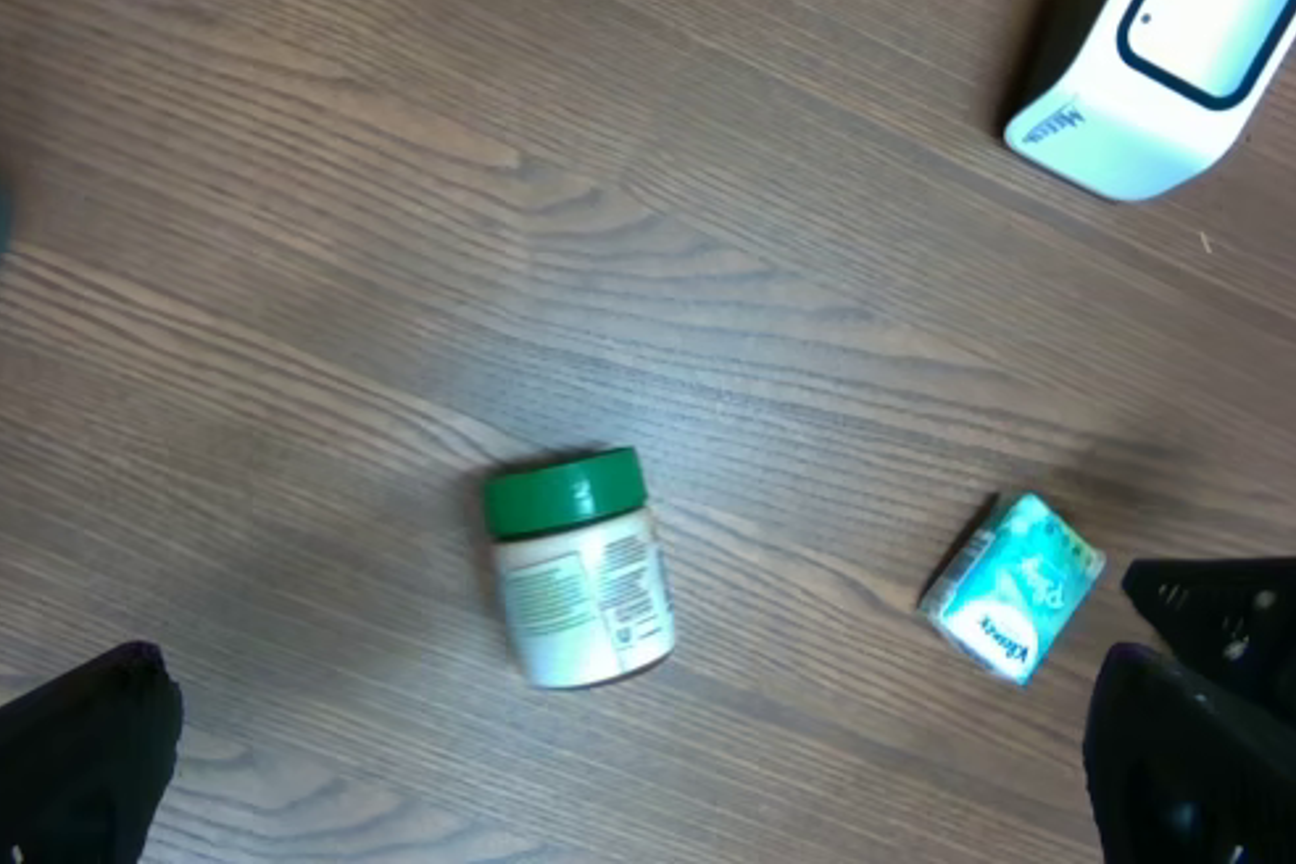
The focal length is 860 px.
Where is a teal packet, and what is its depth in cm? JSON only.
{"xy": [1007, 591], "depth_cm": 38.7}
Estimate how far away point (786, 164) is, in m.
0.421
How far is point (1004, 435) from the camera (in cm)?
43.2
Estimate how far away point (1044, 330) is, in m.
0.441
